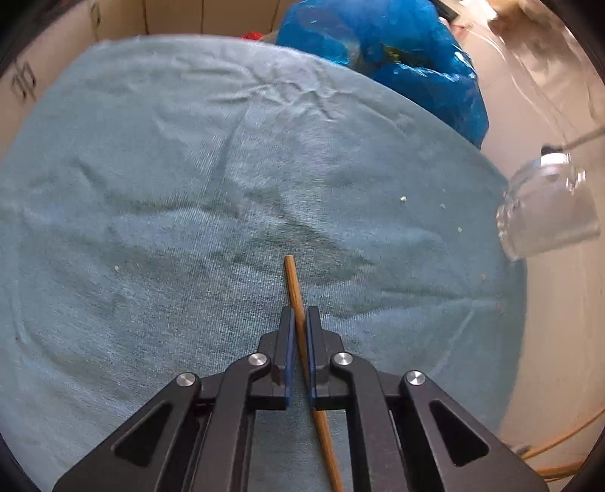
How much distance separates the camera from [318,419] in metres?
0.118

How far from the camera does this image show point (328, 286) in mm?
137

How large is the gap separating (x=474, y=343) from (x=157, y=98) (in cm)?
35.5

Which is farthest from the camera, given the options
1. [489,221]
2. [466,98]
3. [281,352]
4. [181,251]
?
[466,98]

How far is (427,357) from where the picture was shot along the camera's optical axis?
148 millimetres

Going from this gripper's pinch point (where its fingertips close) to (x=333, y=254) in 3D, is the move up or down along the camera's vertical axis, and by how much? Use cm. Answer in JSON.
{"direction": "up", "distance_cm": 3.4}

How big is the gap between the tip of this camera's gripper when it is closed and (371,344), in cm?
5.3

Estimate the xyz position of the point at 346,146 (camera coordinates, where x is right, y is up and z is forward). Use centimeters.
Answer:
(3.5, 8.0, 16.0)

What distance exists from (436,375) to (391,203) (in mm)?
145

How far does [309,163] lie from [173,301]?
0.121 meters

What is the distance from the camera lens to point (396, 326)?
14.5cm

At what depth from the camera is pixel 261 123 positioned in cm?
14.5

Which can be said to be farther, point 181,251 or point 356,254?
point 356,254

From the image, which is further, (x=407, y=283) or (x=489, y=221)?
(x=489, y=221)

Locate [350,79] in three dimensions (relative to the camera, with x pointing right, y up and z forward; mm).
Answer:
(50, 174, 182)

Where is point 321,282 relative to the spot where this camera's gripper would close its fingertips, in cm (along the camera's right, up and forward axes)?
(1.3, 1.8, 0.5)

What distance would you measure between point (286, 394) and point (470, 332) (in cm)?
19.3

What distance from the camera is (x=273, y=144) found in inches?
5.70

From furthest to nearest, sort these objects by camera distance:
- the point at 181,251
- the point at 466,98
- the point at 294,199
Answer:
the point at 466,98
the point at 294,199
the point at 181,251

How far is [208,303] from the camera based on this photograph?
117 mm

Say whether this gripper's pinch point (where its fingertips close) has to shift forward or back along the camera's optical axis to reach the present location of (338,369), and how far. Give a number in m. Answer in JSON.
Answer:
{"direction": "back", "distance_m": 0.057}

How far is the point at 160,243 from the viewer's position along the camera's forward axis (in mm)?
115

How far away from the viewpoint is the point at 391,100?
0.630 ft

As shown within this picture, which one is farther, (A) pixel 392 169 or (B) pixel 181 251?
(A) pixel 392 169

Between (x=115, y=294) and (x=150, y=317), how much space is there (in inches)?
1.07

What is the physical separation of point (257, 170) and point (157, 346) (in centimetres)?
12.1

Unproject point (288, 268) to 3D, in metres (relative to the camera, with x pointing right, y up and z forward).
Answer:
(-0.007, -0.008, 0.131)
